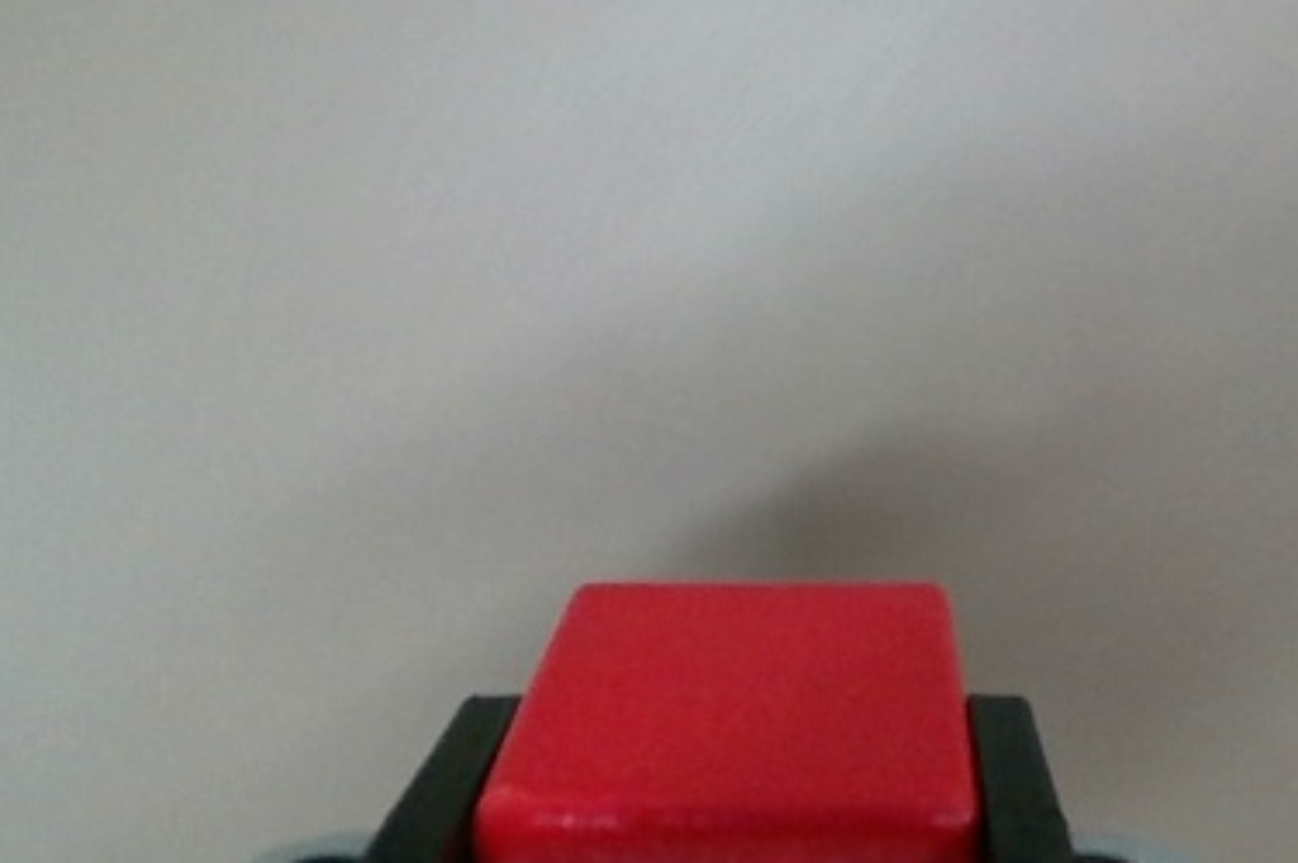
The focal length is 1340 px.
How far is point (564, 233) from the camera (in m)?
0.30
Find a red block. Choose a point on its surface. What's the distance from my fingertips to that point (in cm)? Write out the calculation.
Where the fingertips would meet: pixel (741, 766), depth: about 16.4 cm
Red block: pixel (726, 816), depth: about 12.3 cm
Ahead = object depth - fingertip depth = 12.3 - 16.4 = -4.1 cm
Right of the fingertips: about 0.1 cm
Down from the fingertips: about -1.1 cm
Straight-line distance = sqrt(ahead^2 + right^2 + down^2) = sqrt((-4.1)^2 + 0.1^2 + (-1.1)^2) = 4.2 cm
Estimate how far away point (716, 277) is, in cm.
29.6
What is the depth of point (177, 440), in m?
0.30
